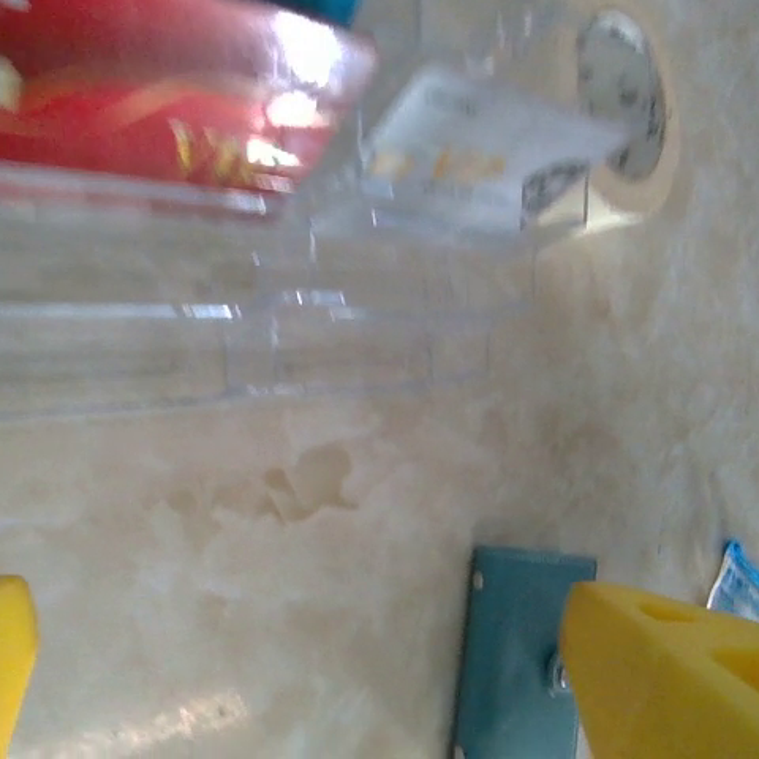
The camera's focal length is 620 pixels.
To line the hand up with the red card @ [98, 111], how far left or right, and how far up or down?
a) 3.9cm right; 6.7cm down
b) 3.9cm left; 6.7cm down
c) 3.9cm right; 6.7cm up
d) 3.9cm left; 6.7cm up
d
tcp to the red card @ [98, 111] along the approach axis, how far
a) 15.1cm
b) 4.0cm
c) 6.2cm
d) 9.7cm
c
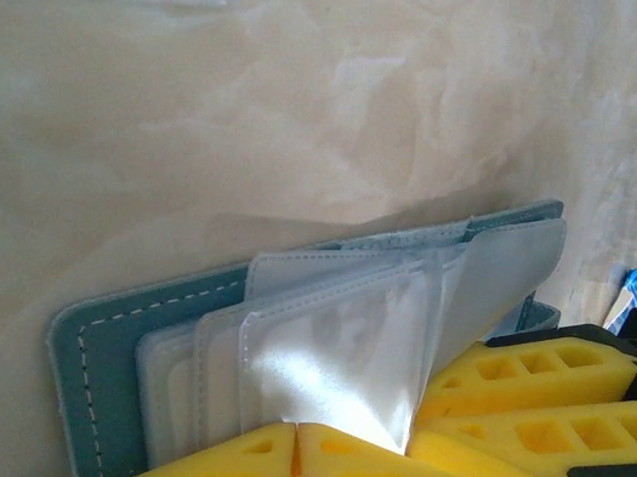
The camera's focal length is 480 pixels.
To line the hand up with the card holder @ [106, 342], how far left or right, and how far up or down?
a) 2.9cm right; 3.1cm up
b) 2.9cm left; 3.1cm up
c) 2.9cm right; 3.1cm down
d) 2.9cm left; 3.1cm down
b
